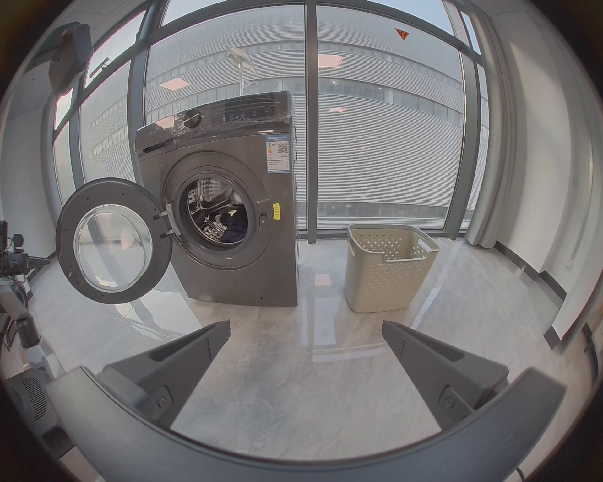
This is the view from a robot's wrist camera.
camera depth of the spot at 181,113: 35.1 centimeters
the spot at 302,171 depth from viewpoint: 111.5 centimeters
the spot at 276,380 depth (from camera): 45.3 centimeters
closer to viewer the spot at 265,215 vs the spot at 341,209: the spot at 265,215
